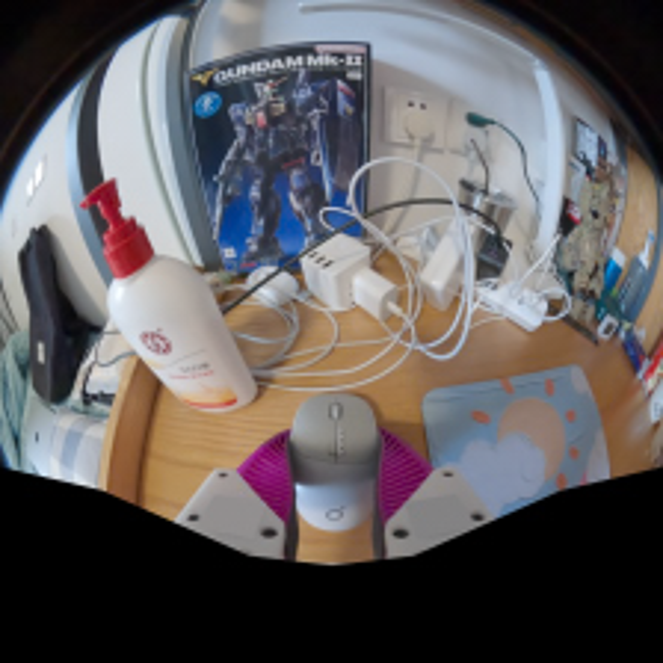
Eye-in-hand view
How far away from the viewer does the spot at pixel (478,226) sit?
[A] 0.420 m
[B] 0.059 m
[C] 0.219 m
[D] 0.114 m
C
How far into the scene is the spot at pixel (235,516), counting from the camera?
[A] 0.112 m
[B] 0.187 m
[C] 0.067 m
C
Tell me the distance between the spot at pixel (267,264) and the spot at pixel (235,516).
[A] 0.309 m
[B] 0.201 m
A
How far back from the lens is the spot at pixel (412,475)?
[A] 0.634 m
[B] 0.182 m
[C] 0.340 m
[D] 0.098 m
D
